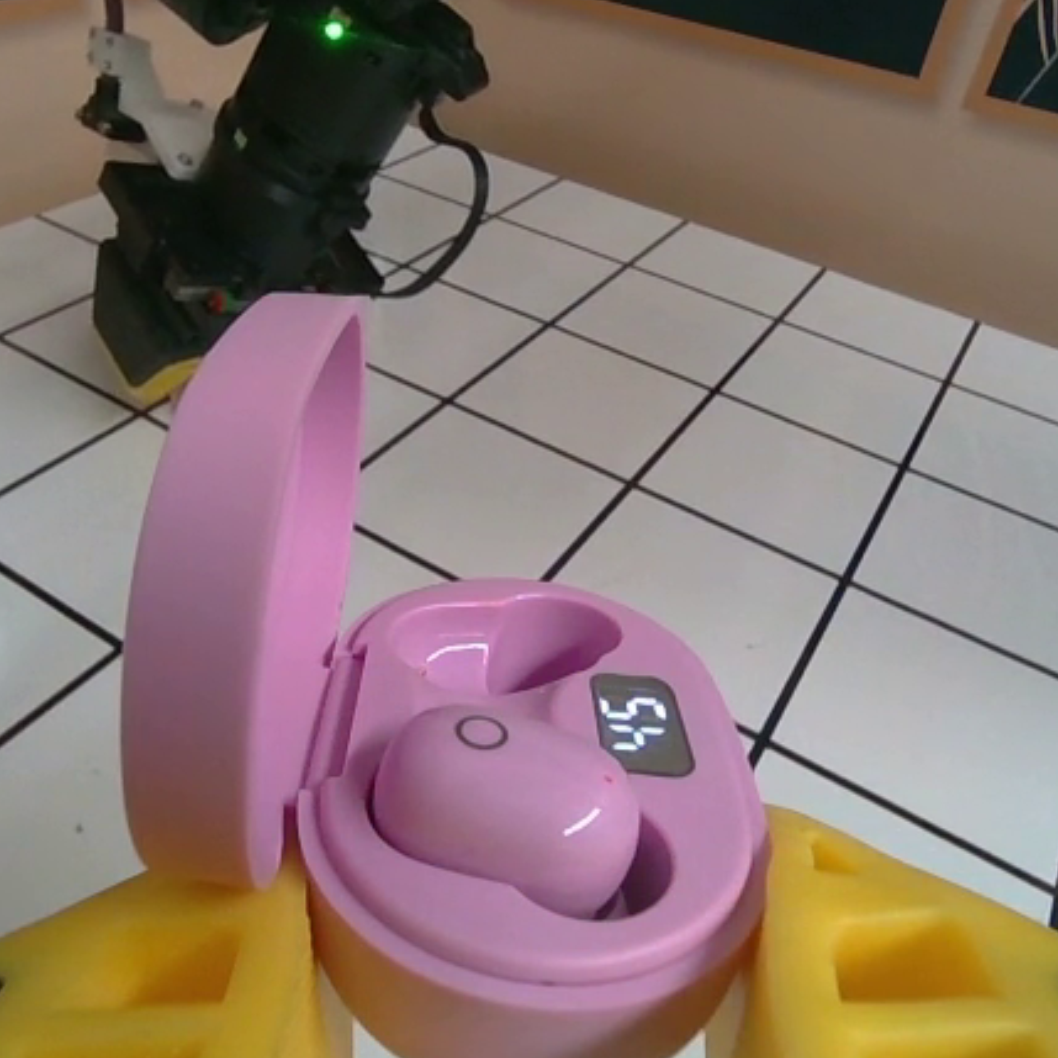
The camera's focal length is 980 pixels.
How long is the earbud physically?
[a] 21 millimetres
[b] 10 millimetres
[a] 21 millimetres
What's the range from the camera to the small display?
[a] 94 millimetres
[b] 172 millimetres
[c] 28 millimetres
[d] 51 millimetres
[a] 94 millimetres
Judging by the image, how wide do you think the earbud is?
13 millimetres
